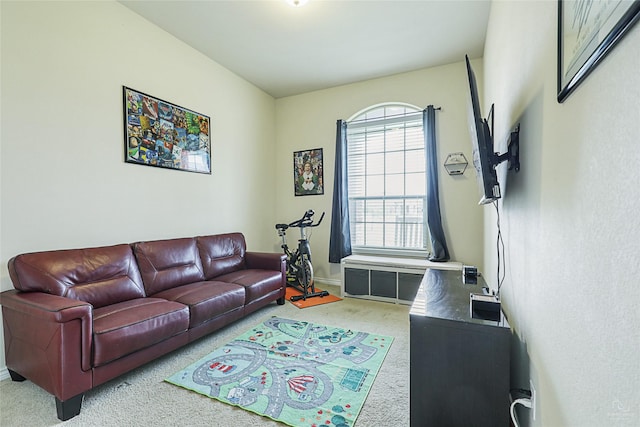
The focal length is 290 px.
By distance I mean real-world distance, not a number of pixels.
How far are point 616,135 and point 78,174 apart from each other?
3274mm

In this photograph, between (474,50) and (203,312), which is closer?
(203,312)

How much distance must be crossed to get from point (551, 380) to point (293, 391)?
1410 millimetres

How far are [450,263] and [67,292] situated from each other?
3854mm

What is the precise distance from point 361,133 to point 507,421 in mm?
3914

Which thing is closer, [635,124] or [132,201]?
[635,124]

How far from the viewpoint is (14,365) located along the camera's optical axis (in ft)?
6.31

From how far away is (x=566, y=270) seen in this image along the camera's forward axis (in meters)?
0.90

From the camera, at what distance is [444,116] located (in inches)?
154

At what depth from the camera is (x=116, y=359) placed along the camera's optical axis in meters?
1.85

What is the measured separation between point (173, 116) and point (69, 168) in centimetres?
119

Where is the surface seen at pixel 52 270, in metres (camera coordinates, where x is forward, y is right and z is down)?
(2.01, -1.87, 0.40)

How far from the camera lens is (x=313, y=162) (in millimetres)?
4738

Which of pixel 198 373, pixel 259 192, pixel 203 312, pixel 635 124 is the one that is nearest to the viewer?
pixel 635 124

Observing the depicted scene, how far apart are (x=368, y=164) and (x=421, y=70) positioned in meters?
1.48

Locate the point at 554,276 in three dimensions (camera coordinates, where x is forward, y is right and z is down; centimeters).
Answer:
(101, 82, 22)

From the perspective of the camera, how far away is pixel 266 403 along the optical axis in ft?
5.72

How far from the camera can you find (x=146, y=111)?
2971mm

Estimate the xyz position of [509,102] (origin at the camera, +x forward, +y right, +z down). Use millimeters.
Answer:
(1857, 1219, -714)

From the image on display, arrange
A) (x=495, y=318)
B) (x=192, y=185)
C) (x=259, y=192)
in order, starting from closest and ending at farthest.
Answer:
(x=495, y=318)
(x=192, y=185)
(x=259, y=192)

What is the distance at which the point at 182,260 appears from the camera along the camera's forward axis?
9.80 ft

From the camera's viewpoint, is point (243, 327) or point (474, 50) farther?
point (474, 50)

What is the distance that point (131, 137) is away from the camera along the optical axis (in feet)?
9.34
